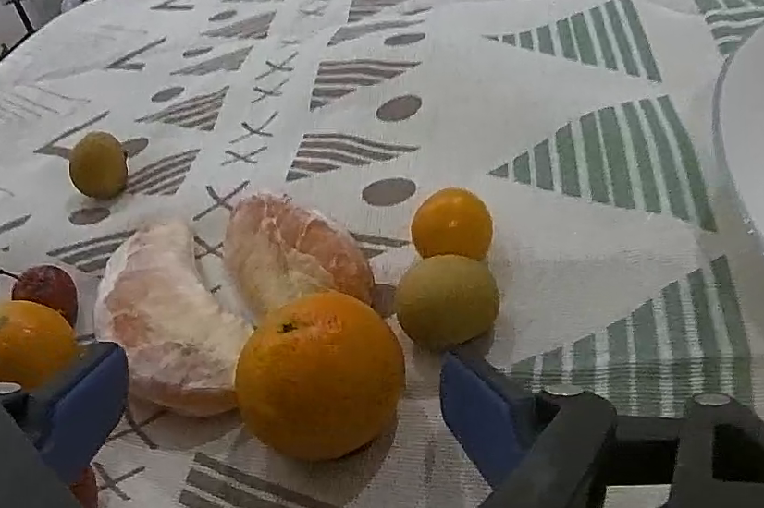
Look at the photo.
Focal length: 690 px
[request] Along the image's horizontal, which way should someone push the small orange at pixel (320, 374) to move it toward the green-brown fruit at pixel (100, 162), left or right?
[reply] left
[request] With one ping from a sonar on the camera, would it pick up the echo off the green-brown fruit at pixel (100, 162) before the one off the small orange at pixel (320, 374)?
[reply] no
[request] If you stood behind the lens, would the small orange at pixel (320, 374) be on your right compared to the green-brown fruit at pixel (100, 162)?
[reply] yes
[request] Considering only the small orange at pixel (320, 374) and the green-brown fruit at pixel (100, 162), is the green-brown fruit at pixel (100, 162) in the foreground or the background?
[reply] the background
